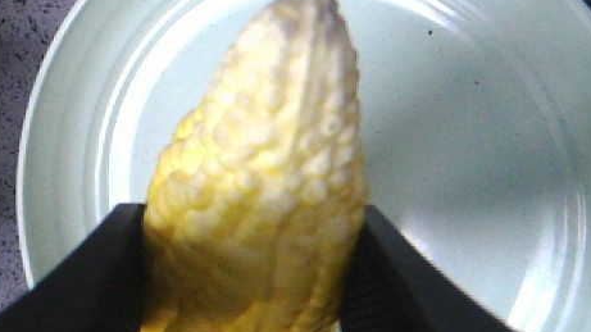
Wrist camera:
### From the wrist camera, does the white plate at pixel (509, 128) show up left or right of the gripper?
right

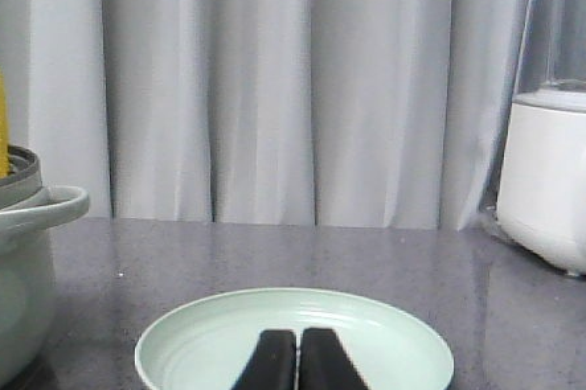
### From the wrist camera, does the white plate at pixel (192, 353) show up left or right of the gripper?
left

